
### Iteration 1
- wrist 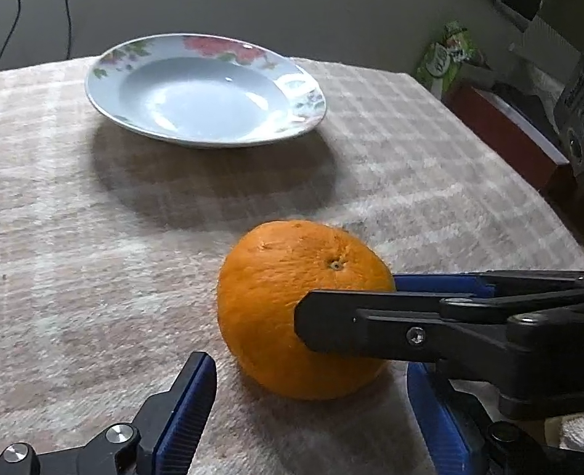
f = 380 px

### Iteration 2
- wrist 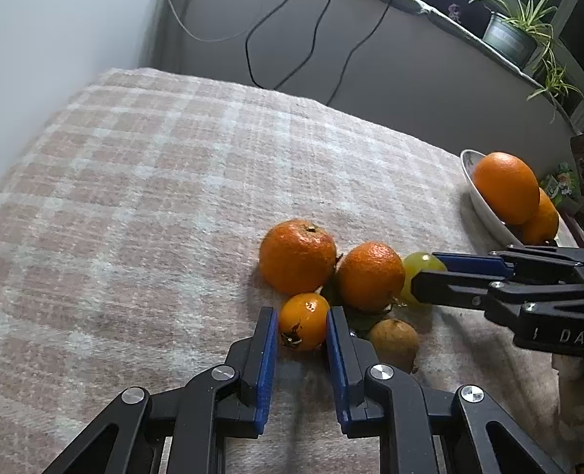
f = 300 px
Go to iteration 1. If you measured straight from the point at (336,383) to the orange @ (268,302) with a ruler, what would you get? 3.7 cm
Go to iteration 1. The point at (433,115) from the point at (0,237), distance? 44.8 cm
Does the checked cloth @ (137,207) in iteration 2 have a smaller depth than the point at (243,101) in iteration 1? yes
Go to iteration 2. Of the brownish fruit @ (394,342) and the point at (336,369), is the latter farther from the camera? no
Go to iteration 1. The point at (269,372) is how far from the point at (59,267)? 11.8 cm
